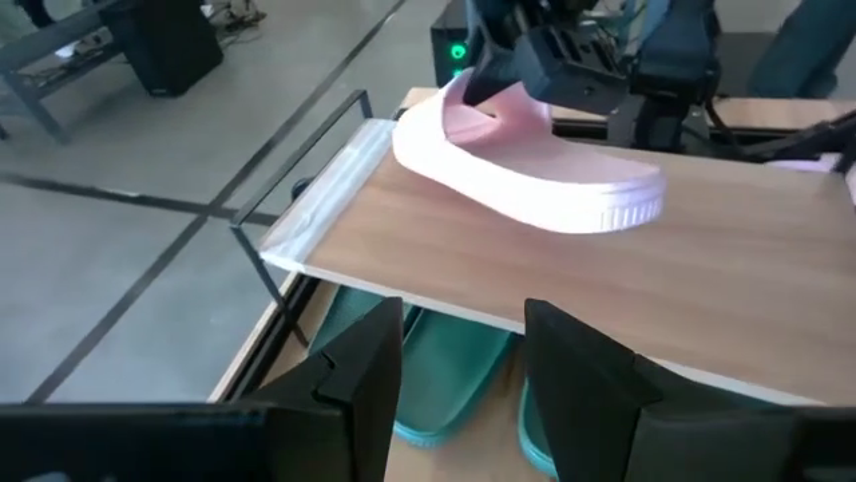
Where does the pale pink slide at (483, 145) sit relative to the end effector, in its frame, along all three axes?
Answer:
right by 29 millimeters, up by 14 millimeters, forward by 242 millimeters
